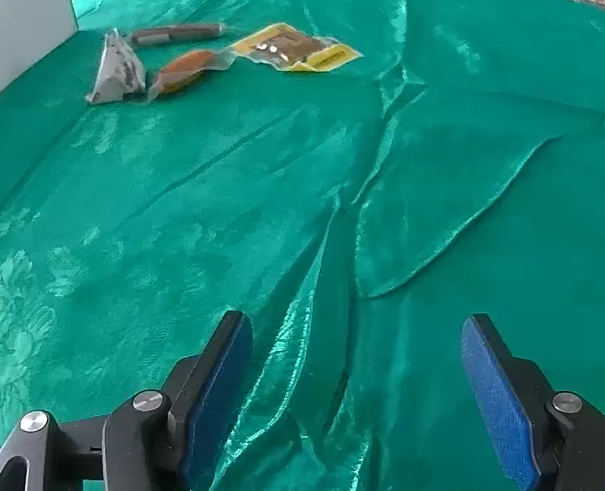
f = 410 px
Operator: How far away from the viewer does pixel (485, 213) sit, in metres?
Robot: 0.186 m
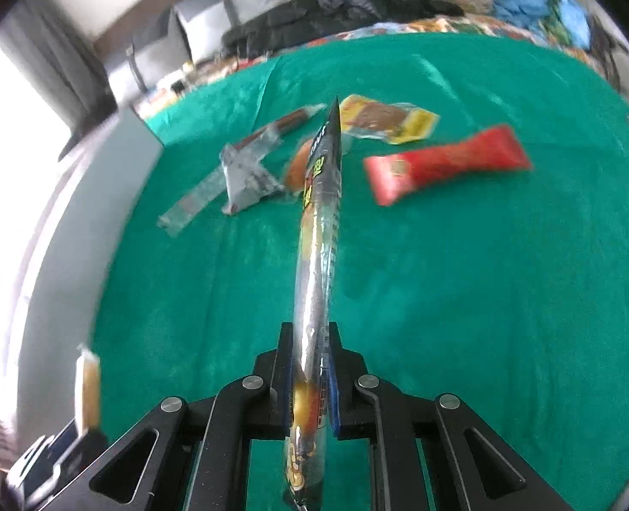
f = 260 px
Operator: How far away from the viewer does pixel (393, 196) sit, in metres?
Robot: 0.176 m
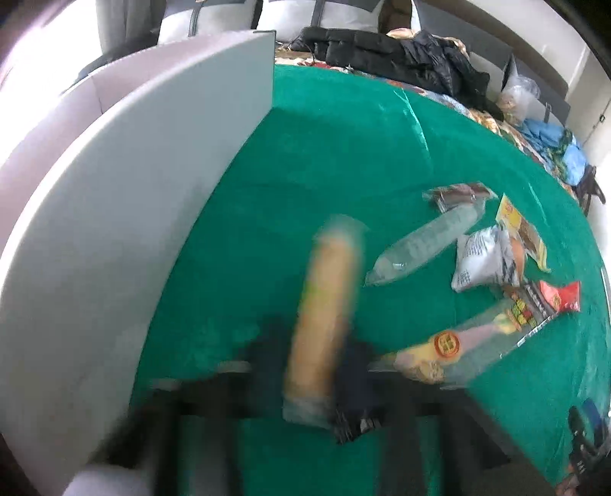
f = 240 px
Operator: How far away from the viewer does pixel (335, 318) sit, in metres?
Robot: 0.106 m
